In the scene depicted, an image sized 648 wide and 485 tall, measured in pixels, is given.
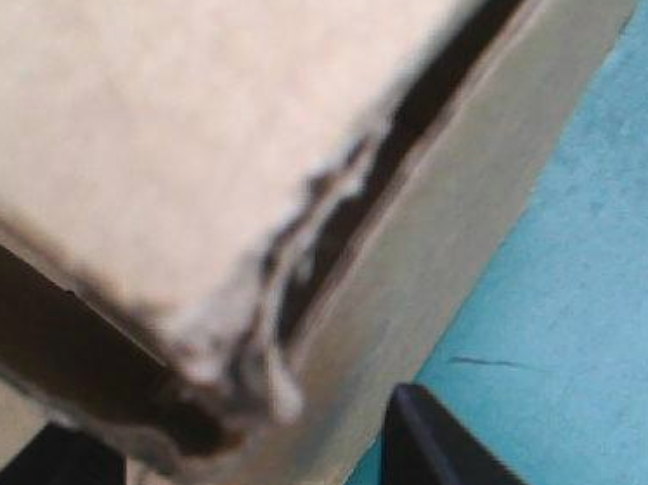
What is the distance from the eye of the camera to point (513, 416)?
246 millimetres

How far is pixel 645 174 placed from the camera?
25.5cm

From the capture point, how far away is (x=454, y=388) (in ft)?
0.817

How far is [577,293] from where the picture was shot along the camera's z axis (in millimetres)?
251

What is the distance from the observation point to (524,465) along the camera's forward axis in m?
0.244

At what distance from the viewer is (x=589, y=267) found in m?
0.252

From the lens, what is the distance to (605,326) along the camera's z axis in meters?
0.248

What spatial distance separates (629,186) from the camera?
0.255 metres

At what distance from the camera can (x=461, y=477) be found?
94mm

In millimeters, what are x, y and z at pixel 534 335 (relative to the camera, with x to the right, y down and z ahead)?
(59, 26, 250)

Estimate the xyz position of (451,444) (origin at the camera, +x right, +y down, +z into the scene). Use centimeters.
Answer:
(1.5, 2.3, 10.2)

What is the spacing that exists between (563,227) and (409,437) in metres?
0.164

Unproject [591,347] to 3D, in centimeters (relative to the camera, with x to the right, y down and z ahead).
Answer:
(7.3, 2.9, 24.8)
